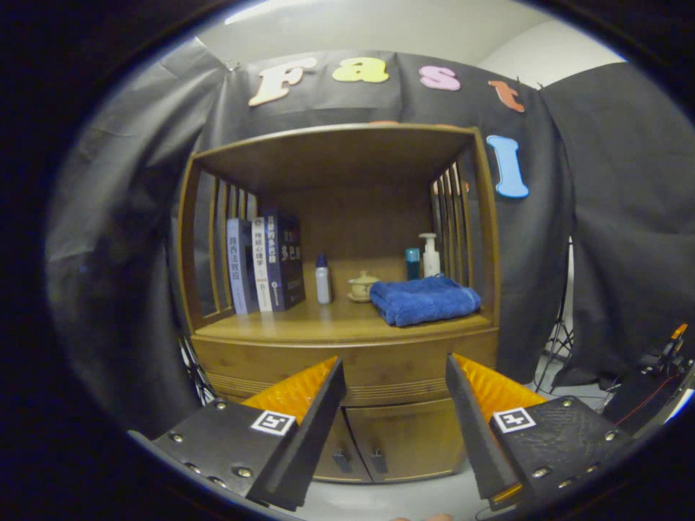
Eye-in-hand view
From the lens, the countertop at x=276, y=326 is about 0.420 m away.
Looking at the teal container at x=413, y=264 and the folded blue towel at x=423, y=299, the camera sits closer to the folded blue towel.
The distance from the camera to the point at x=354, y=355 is 0.324 m.
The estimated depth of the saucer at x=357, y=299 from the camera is 0.575 m.
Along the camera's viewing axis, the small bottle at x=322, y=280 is 0.592 m out.
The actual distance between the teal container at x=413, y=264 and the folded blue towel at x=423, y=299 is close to 0.240 m.
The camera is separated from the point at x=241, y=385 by 0.341 m.
